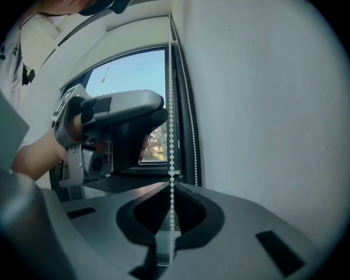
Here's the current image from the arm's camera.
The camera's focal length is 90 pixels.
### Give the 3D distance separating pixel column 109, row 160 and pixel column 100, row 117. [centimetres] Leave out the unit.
6.9

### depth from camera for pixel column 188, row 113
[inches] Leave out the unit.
8.6

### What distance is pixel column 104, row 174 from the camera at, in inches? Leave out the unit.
4.1

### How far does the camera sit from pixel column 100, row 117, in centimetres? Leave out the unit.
7.0

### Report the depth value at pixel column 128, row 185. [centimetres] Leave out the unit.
23.3

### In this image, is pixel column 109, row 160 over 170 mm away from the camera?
No.

